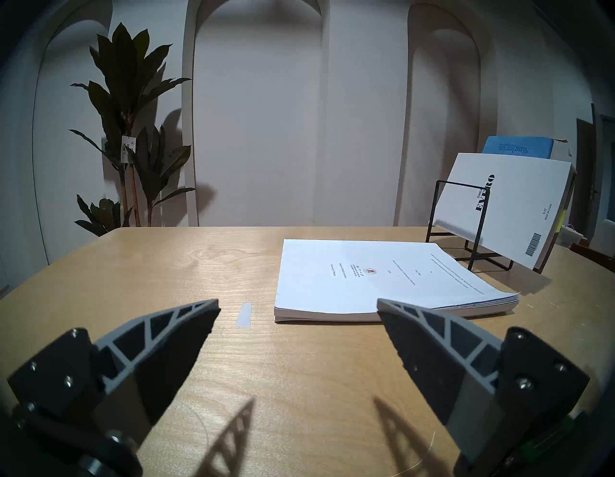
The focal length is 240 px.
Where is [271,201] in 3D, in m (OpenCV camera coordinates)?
(-0.208, -0.240, 1.552)

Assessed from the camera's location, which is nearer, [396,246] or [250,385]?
[250,385]

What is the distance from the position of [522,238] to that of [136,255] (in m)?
0.617

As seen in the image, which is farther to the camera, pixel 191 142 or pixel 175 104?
pixel 191 142

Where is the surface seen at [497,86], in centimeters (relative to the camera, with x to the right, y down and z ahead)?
(140.7, -108.6, 134.4)

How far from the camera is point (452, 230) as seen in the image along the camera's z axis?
417 mm

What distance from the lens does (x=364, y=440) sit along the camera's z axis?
127 mm

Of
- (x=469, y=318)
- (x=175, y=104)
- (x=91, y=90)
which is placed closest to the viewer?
(x=469, y=318)

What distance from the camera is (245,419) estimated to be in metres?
0.140

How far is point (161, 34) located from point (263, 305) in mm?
1558

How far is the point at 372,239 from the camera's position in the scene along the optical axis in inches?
20.28

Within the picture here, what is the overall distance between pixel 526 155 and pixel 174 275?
0.597 meters

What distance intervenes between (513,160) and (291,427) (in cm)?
46.6

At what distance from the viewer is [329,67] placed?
1.204 metres

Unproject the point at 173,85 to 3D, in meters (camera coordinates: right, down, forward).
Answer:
(-0.592, -0.695, 0.959)

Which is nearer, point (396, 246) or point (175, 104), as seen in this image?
point (396, 246)

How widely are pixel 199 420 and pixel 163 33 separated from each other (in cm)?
164.4

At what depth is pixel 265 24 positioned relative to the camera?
4.037 ft

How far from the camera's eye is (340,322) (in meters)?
0.242

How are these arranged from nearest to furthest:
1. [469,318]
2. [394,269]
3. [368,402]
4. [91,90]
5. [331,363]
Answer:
[368,402] → [331,363] → [469,318] → [394,269] → [91,90]

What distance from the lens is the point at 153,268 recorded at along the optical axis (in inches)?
13.48

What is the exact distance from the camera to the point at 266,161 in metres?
1.476

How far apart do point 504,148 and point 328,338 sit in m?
0.463
